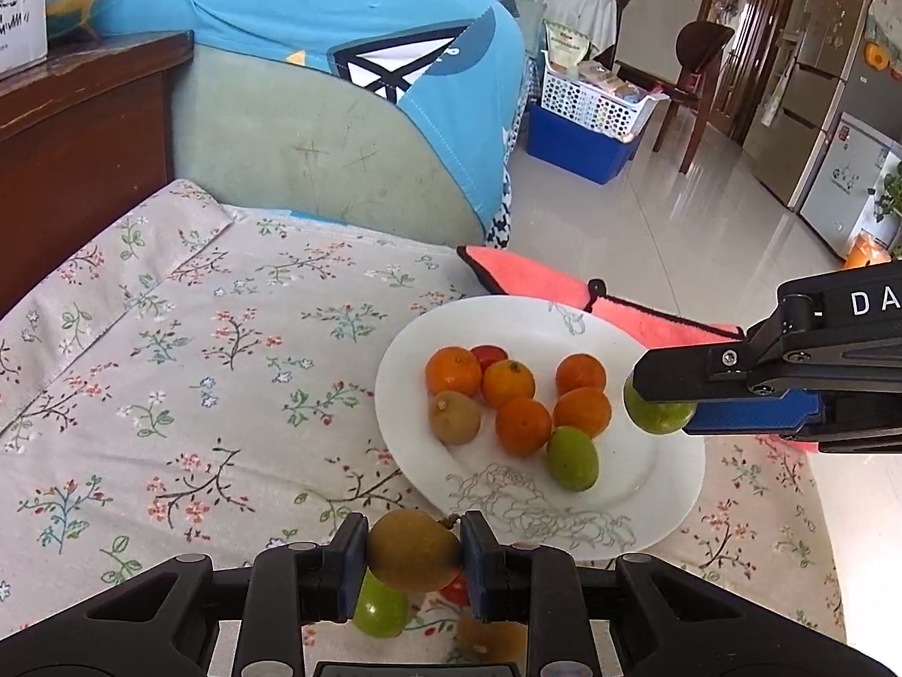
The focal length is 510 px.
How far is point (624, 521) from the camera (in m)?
0.244
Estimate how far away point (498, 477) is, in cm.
26.4
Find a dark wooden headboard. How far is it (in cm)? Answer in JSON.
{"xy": [24, 149], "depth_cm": 22.4}
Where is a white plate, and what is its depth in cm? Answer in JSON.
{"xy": [651, 479], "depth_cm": 26.9}
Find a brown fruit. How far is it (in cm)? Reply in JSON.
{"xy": [411, 551], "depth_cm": 13.4}
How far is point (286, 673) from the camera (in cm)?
6.2
